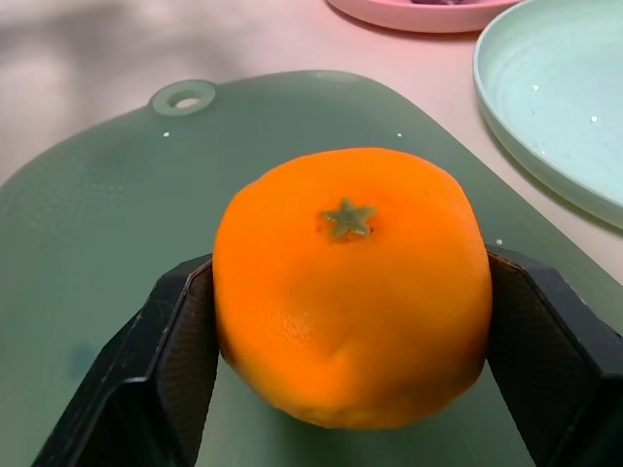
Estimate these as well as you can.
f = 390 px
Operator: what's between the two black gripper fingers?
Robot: an orange fruit with a little green star-shaped stem is between them.
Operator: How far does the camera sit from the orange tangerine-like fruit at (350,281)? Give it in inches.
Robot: approximately 2.7 inches
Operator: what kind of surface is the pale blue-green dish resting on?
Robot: a pale pinkish tabletop
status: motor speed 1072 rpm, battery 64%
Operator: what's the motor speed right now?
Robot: the motor speed is 1072 rpm.
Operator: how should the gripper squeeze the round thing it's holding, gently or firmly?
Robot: gently
